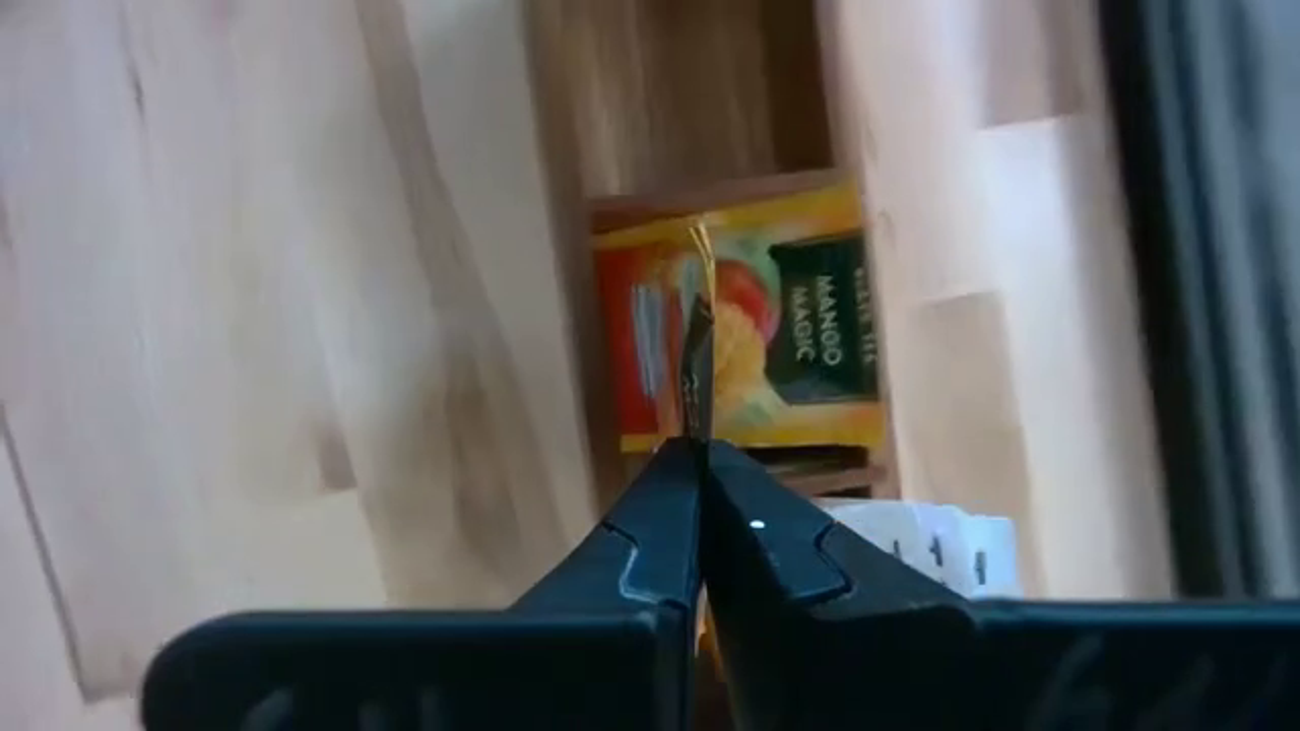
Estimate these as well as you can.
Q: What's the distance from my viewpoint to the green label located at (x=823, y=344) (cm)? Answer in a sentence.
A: The camera sees the green label located at (x=823, y=344) at a depth of 17.1 cm.
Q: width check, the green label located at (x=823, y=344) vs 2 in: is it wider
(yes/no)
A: no
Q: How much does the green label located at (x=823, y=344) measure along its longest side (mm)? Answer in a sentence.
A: Based on the photo, the length of the green label located at (x=823, y=344) is estimated at 42 mm.
